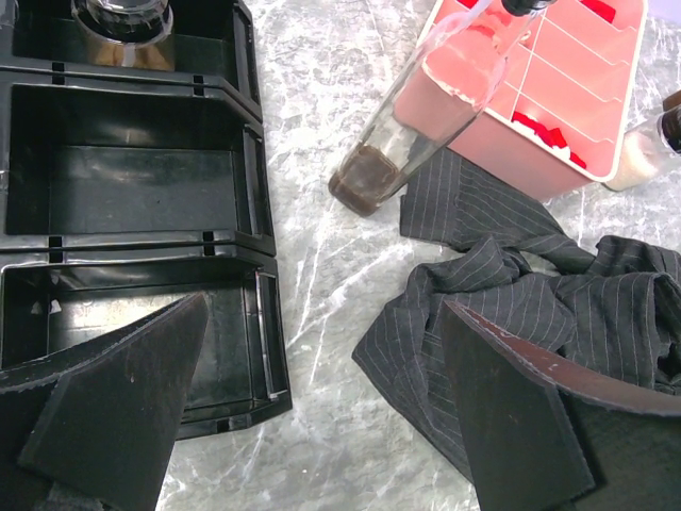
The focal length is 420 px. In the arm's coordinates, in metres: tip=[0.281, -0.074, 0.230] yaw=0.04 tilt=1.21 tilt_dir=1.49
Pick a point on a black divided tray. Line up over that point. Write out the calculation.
Black divided tray: pixel (65, 298)
Where the gripper would land: (257, 349)
Offset right in the image ~ -0.143 m
Offset up in the image ~ 0.034 m
Image right, in the arm's axes = (cos(yaw), sin(yaw)) = (cos(0.04), sin(0.04)) = (0.999, 0.040)
Image up, in the arm's axes = (-sin(yaw), cos(yaw)) = (-0.040, 0.999)
Move = offset right * image right + offset up * image up = -0.143 * (0.999, 0.040) + 0.034 * (-0.040, 0.999) = (-0.144, 0.028) m
Goal = tip + move = (0.281, -0.074) + (-0.144, 0.028) = (0.137, -0.046) m
Distance to move = sqrt((-0.144)**2 + 0.028**2) = 0.147 m
Lined up already (within 0.02 m)? 0.147 >= 0.02, so no
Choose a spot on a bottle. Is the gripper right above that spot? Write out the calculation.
Bottle: pixel (424, 112)
Where the gripper would land: (257, 349)
Offset right in the image ~ 0.074 m
Offset up in the image ~ 0.135 m
Image right, in the arm's axes = (cos(yaw), sin(yaw)) = (cos(0.04), sin(0.04)) = (0.999, 0.040)
Image up, in the arm's axes = (-sin(yaw), cos(yaw)) = (-0.040, 0.999)
Move = offset right * image right + offset up * image up = 0.074 * (0.999, 0.040) + 0.135 * (-0.040, 0.999) = (0.069, 0.138) m
Goal = tip + move = (0.281, -0.074) + (0.069, 0.138) = (0.350, 0.064) m
Distance to move = sqrt(0.069**2 + 0.138**2) = 0.154 m
Lined up (within 0.02 m)? 0.154 >= 0.02, so no
